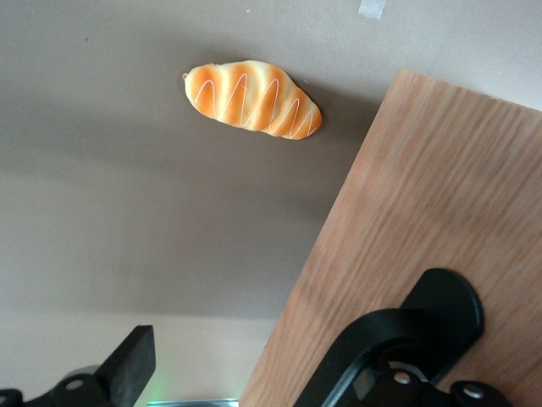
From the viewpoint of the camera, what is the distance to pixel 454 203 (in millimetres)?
125

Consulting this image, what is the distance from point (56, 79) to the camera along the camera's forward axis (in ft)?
0.913

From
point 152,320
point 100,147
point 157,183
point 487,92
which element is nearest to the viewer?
point 100,147

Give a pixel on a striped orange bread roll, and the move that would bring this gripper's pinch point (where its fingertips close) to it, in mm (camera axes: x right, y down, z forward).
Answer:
[252, 99], offset (-6, -148, 123)

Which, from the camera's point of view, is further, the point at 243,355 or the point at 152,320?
the point at 243,355

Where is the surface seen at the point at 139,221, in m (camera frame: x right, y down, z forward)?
(-0.150, 0.015, 0.367)

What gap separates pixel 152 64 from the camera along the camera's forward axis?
0.288 metres

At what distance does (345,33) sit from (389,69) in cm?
6.4

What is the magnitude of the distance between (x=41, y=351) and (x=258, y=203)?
355 mm

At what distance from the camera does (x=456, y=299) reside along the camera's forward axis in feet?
0.387

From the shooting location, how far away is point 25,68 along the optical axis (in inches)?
10.62

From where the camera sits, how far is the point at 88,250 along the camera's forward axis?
37.2 cm

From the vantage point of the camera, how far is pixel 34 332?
1.367ft

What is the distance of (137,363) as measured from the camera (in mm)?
129

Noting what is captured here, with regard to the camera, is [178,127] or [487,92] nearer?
[178,127]

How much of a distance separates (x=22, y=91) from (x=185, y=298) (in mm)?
290

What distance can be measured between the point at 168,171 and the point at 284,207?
5.57 inches

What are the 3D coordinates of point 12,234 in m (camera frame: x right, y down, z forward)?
(-0.273, 0.027, 0.341)
